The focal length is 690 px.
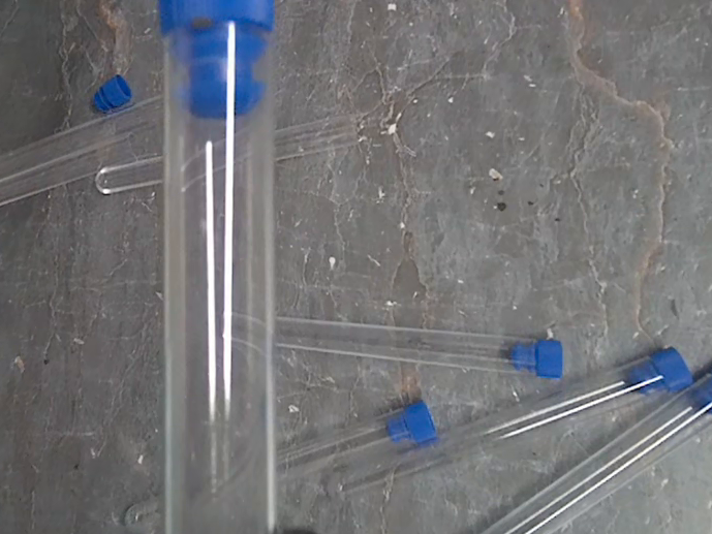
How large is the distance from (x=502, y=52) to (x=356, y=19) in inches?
3.02

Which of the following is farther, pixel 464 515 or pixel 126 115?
pixel 126 115

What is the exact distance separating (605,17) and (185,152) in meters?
0.323

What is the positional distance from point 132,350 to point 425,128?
0.189 m

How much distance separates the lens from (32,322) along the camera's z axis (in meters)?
0.373

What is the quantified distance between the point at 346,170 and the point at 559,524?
17.6 cm

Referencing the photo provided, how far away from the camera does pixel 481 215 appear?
353 mm

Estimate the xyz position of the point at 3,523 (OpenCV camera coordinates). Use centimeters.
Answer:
(-19.3, 13.1, 35.9)

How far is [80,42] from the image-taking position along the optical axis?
0.394 meters

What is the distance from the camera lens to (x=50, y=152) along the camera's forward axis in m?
0.386

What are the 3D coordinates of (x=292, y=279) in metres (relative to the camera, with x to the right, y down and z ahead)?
(-0.035, 0.005, 0.359)

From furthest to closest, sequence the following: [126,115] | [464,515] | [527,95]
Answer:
[126,115] → [527,95] → [464,515]

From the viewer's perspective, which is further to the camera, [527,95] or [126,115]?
[126,115]

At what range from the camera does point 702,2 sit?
35.5 cm

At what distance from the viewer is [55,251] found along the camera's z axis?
1.236ft

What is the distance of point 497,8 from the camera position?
367mm

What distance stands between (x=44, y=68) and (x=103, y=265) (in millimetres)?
128

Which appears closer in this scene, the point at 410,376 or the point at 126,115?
the point at 410,376

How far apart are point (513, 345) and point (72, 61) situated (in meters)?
0.288

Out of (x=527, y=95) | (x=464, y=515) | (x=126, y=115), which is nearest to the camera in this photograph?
(x=464, y=515)

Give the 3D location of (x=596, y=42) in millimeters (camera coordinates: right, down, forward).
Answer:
(111, -103, 358)

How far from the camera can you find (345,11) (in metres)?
0.376

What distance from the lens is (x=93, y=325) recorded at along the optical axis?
368 mm
